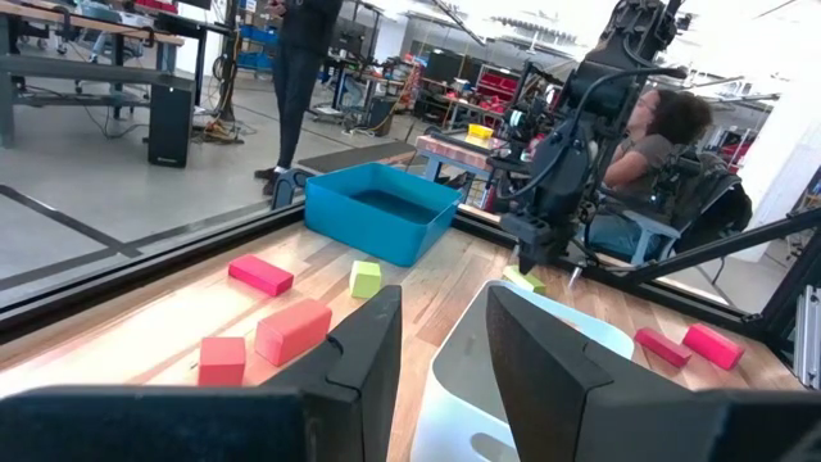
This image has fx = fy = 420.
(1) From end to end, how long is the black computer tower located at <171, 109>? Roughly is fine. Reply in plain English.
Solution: That's around 55 cm.
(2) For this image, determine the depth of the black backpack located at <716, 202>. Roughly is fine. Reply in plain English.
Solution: About 183 cm.
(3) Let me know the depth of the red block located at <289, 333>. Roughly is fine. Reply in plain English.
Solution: Its depth is about 33 cm.
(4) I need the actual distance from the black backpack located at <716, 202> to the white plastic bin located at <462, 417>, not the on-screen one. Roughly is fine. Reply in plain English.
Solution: Approximately 209 cm.
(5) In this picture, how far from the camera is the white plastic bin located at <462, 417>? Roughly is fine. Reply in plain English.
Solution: Approximately 24 cm.
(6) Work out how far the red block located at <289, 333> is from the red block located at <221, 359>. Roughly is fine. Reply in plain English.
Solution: About 6 cm, straight-line.
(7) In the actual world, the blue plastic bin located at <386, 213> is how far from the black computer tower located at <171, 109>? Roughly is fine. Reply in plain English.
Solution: I'd say 298 cm.
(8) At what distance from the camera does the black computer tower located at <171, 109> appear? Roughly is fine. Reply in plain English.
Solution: Estimated at 287 cm.
